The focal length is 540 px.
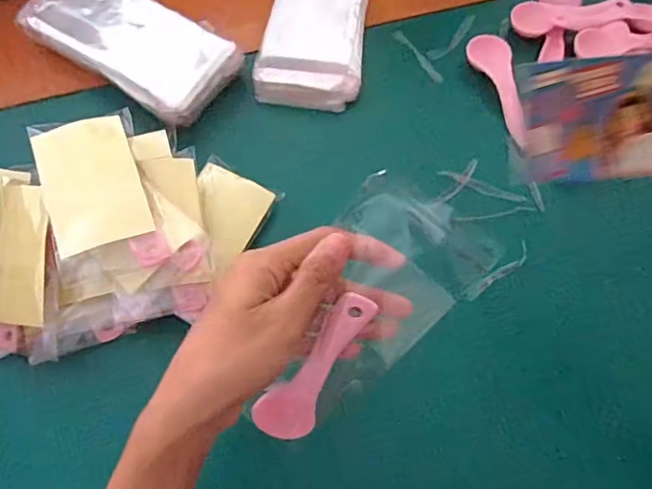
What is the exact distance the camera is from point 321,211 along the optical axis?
430mm

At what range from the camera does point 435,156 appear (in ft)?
1.437

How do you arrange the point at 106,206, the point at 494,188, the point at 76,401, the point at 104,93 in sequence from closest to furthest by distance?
the point at 106,206 < the point at 76,401 < the point at 494,188 < the point at 104,93

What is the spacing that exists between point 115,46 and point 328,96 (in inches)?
7.12

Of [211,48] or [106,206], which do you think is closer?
[106,206]

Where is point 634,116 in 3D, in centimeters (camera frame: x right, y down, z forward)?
(14.1, -5.9, 25.7)

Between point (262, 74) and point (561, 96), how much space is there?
0.852 feet

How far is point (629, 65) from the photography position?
0.814 ft

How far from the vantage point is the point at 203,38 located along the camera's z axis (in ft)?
1.431

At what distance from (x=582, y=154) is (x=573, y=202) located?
0.390 ft

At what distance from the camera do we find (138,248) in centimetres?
33.2

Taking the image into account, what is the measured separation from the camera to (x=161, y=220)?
13.39 inches

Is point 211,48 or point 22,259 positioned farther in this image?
point 211,48

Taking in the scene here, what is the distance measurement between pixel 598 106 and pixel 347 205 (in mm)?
208

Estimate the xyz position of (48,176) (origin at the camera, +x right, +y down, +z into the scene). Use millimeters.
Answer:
(-182, -45, 339)

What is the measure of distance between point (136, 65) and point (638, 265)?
39.1cm

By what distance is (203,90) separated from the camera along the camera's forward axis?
0.424m

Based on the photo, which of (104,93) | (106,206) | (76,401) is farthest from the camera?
(104,93)

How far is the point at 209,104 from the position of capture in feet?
1.464

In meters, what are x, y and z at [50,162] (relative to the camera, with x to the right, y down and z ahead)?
(-0.182, -0.054, 0.341)

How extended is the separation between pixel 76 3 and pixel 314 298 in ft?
1.217

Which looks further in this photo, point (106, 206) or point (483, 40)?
point (483, 40)

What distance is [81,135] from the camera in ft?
1.146
